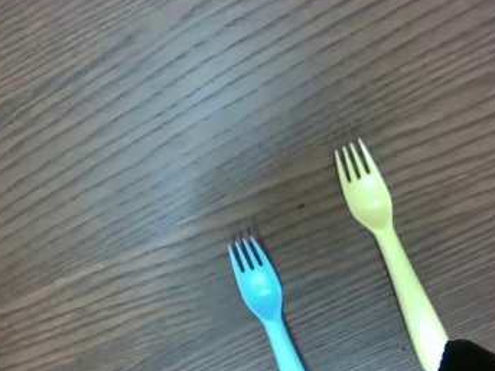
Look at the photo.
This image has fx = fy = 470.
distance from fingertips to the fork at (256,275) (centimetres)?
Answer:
about 20.3 centimetres
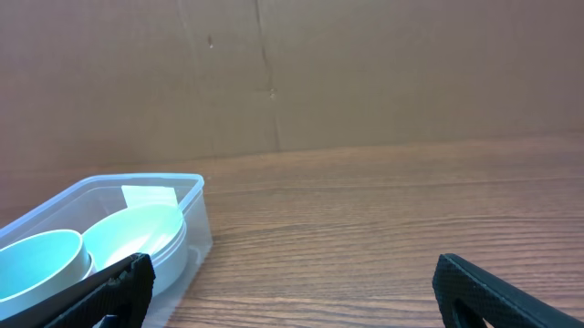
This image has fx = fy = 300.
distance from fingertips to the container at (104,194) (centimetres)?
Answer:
about 39.4 centimetres
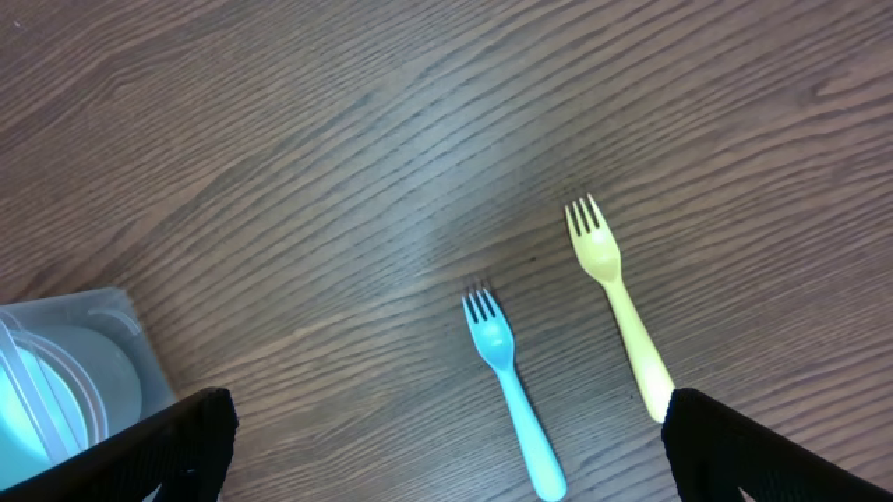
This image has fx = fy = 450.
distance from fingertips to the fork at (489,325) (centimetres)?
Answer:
about 20.3 centimetres
